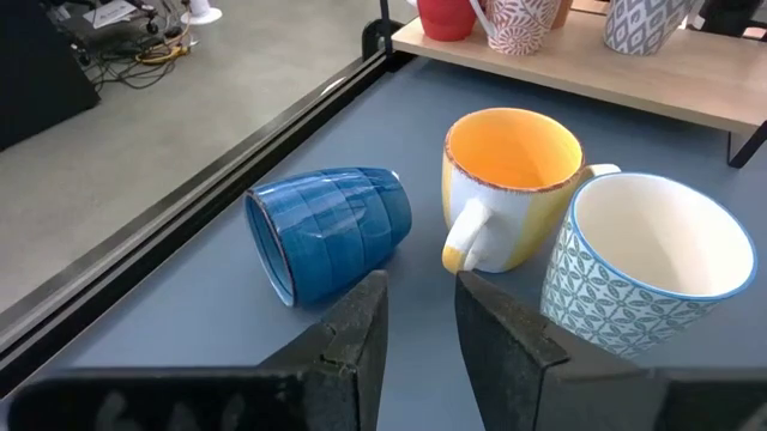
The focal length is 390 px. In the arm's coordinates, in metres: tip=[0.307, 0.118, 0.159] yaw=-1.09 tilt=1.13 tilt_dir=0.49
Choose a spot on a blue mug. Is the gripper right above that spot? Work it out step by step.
Blue mug: pixel (328, 216)
Going straight down, the gripper lands: below the picture
Error right in the picture: about -0.049 m
Error up in the picture: about 0.108 m
Picture right, in the arm's axes = (cos(yaw), sin(yaw)) = (cos(-1.09), sin(-1.09)) = (0.462, -0.887)
Picture up, in the arm's axes = (-sin(yaw), cos(yaw)) = (0.887, 0.462)
Move = error right * picture right + error up * picture up = -0.049 * (0.462, -0.887) + 0.108 * (0.887, 0.462) = (0.073, 0.093) m
Target = tip + move = (0.307, 0.118) + (0.073, 0.093) = (0.380, 0.211) m
Distance to move = sqrt(0.073^2 + 0.093^2) = 0.118 m
Lined up (within 0.02 m)? 0.118 >= 0.02, so no
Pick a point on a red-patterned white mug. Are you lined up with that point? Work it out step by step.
Red-patterned white mug: pixel (518, 19)
Going straight down, the gripper lands: below the picture
Error right in the picture: about 0.130 m
Error up in the picture: about 0.383 m
Picture right, in the arm's axes = (cos(yaw), sin(yaw)) = (cos(-1.09), sin(-1.09)) = (0.462, -0.887)
Picture up, in the arm's axes = (-sin(yaw), cos(yaw)) = (0.887, 0.462)
Move = error right * picture right + error up * picture up = 0.130 * (0.462, -0.887) + 0.383 * (0.887, 0.462) = (0.400, 0.062) m
Target = tip + move = (0.307, 0.118) + (0.400, 0.062) = (0.707, 0.180) m
Distance to move = sqrt(0.400^2 + 0.062^2) = 0.405 m
Lined up (within 0.02 m)? 0.405 >= 0.02, so no
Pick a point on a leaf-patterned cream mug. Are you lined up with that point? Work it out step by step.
Leaf-patterned cream mug: pixel (653, 256)
Going straight down, the gripper lands: below the picture
Error right in the picture: about 0.151 m
Error up in the picture: about 0.086 m
Picture right, in the arm's axes = (cos(yaw), sin(yaw)) = (cos(-1.09), sin(-1.09)) = (0.462, -0.887)
Picture up, in the arm's axes = (-sin(yaw), cos(yaw)) = (0.887, 0.462)
Move = error right * picture right + error up * picture up = 0.151 * (0.462, -0.887) + 0.086 * (0.887, 0.462) = (0.146, -0.094) m
Target = tip + move = (0.307, 0.118) + (0.146, -0.094) = (0.453, 0.024) m
Distance to move = sqrt(0.146^2 + (-0.094)^2) = 0.174 m
Lined up (within 0.02 m)? 0.174 >= 0.02, so no
